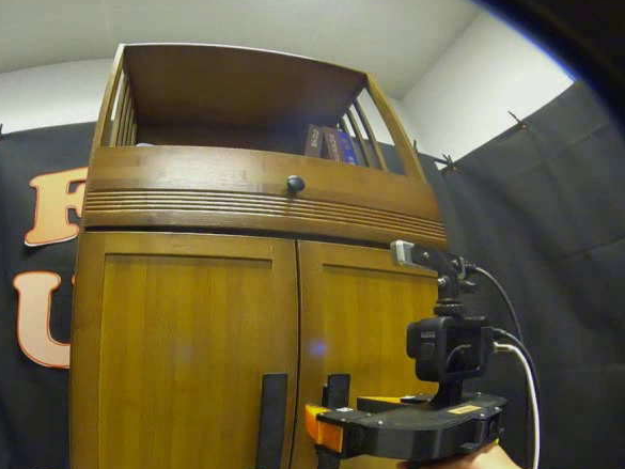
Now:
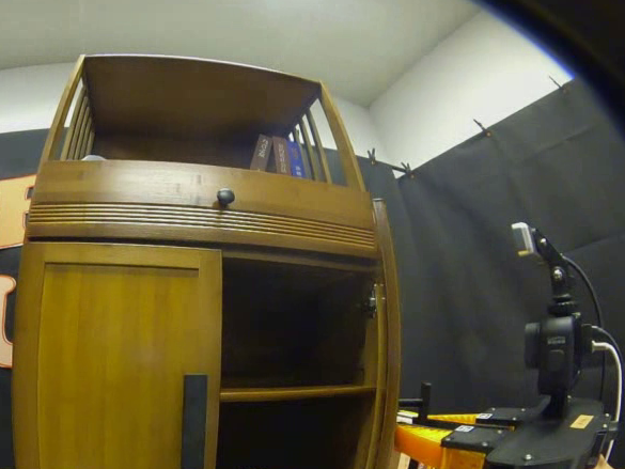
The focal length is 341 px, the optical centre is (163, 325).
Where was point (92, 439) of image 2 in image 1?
[158, 445]
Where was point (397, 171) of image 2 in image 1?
[440, 163]
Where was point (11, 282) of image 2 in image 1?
[56, 279]
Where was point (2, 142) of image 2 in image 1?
[38, 138]
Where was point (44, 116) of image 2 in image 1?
[80, 111]
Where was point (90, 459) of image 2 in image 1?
[154, 465]
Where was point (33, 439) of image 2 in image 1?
[93, 444]
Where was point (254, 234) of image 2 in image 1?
[325, 223]
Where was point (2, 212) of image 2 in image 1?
[44, 207]
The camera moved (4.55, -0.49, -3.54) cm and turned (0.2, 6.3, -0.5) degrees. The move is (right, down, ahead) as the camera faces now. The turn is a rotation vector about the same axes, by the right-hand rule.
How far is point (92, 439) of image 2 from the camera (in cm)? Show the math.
In image 1: (158, 445)
Lens distortion: too large to triangulate
Estimated depth: about 44.4 cm
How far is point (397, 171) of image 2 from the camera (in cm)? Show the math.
In image 1: (440, 163)
Lens distortion: too large to triangulate
Estimated depth: about 109.8 cm
